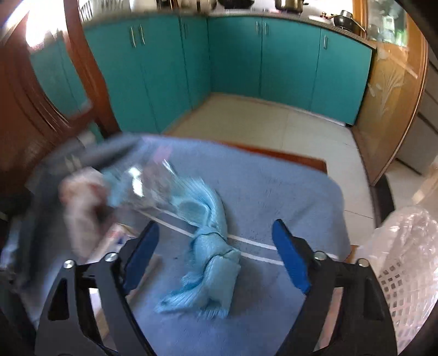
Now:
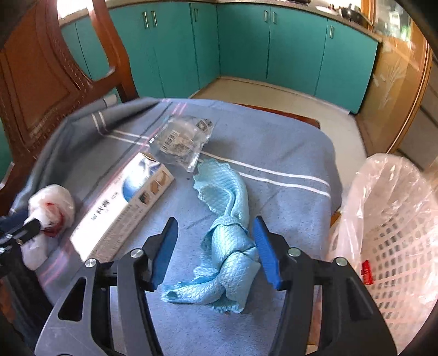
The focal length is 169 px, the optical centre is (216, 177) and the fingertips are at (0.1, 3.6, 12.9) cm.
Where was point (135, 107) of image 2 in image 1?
[112, 150]
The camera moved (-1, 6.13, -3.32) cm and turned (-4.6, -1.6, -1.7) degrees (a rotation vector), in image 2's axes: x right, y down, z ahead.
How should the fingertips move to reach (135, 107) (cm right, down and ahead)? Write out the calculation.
In image 1: (112, 150)
Lens distortion: too large to triangulate
Depth by eye ≈ 27.0 cm
Right of the camera ≈ -15.2 cm
Down from the camera ≈ -13.3 cm
From the fingertips = (right, down, depth) − fingertips = (-15.2, -13.3, 27.0) − (0.1, 3.6, 12.9) = (-15.3, -16.9, 14.1) cm
Would the fingertips close on that exact spot? no
